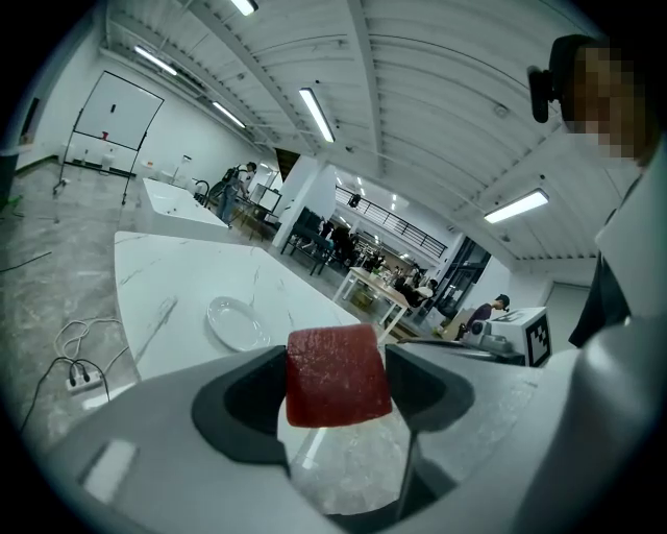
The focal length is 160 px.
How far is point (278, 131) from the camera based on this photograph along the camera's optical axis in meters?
3.799

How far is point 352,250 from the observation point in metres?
4.623

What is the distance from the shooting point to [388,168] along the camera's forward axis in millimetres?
3112

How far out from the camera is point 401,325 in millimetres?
3112

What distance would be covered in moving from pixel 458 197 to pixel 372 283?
2.527 metres

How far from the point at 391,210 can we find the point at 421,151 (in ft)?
11.276

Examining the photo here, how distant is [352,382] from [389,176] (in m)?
4.094

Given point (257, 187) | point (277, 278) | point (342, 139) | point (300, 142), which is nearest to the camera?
point (277, 278)

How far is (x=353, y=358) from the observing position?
0.320 feet

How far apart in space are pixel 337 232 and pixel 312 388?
428.6 centimetres

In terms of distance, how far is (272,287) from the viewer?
22.60 inches

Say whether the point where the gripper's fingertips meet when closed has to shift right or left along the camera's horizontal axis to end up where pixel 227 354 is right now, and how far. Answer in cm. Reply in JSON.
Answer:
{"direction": "left", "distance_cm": 20.9}

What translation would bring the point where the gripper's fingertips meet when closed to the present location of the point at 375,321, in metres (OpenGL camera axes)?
(0.844, -1.068, -2.982)

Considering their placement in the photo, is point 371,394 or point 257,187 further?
point 257,187

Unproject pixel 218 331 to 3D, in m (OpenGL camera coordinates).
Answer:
(-0.234, -0.128, -0.262)

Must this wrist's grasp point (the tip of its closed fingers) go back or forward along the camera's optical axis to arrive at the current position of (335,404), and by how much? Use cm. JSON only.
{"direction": "back", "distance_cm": 3.0}

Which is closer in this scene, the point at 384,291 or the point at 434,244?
the point at 384,291

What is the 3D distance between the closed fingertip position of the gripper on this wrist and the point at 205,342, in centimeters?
29.0

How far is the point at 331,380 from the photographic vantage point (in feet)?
0.296

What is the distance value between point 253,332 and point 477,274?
6.503m

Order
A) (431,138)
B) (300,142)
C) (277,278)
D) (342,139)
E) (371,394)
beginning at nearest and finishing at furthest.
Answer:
(371,394)
(277,278)
(431,138)
(342,139)
(300,142)

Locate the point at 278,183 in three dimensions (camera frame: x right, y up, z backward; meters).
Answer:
(-2.099, 3.195, -5.340)

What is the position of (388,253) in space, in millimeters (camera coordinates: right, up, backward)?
(1976, 498, -5589)

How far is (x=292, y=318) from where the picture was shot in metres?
0.471

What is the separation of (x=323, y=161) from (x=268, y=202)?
6.243 feet

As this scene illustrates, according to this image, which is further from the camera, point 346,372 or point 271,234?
point 271,234

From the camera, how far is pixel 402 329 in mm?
3054
